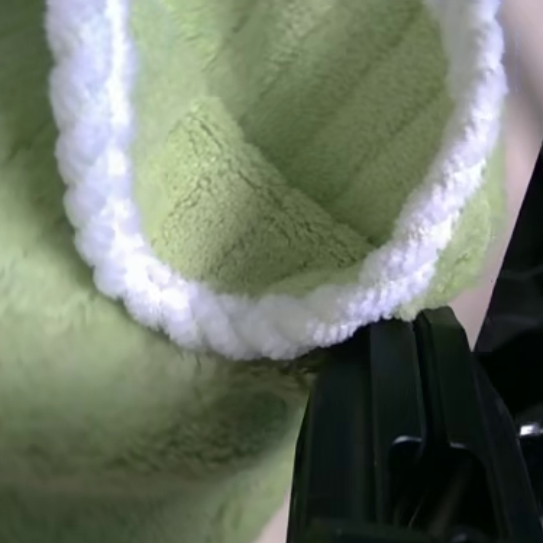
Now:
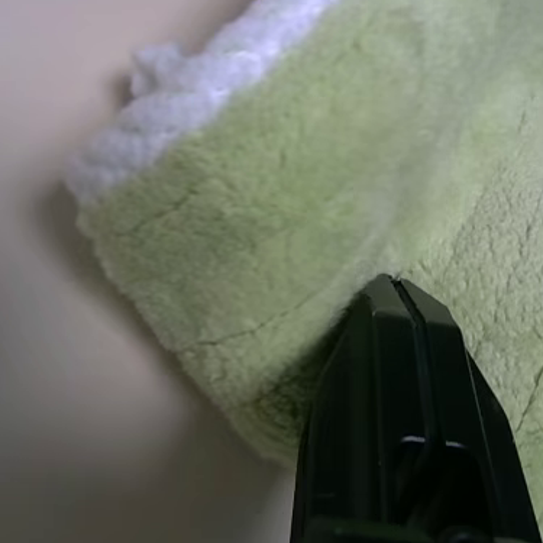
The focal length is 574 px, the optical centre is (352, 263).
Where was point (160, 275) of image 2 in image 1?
out of view
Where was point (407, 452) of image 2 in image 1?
on the gripper
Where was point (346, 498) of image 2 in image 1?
on the gripper
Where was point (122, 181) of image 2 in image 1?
out of view
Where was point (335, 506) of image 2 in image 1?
on the gripper
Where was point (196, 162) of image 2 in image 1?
out of view
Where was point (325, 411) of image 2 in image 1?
on the gripper
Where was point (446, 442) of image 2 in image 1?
on the gripper
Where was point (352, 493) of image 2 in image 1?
on the gripper
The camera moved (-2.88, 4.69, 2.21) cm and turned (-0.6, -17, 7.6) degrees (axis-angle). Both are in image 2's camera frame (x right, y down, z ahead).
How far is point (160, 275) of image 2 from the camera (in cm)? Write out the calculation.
In image 1: out of view, so can't triangulate
Estimated depth ≈ 10.2 cm
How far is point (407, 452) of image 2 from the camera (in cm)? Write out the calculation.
In image 1: it moves with the camera, so can't triangulate
Estimated depth ≈ 7.9 cm
